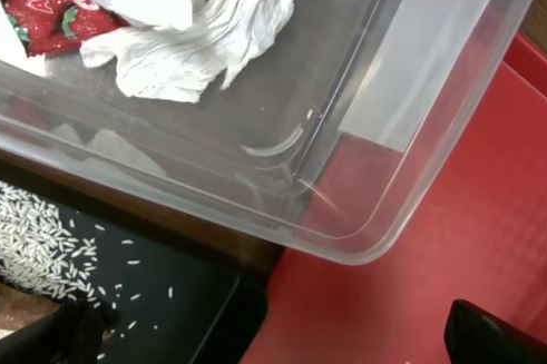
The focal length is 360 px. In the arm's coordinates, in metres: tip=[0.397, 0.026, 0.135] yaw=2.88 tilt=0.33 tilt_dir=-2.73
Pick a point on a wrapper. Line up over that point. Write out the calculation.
Wrapper: pixel (44, 12)
Going straight down, the gripper lands at: (213, 191)
Offset right in the picture ≈ -0.080 m
Offset up in the picture ≈ 0.095 m
Picture right, in the arm's axes = (cos(yaw), sin(yaw)) = (cos(2.88), sin(2.88)) = (-0.966, 0.259)
Picture up, in the arm's axes = (-sin(yaw), cos(yaw)) = (-0.259, -0.966)
Move = offset right × picture right + offset up × picture up = -0.080 × (-0.966, 0.259) + 0.095 × (-0.259, -0.966) = (0.053, -0.112) m
Target = tip + move = (0.397, 0.026) + (0.053, -0.112) = (0.450, -0.086) m
Distance to move = √(0.053² + (-0.112)²) = 0.124 m
Lined up before moving (within 0.02 m)? 0.124 ≥ 0.02, so no
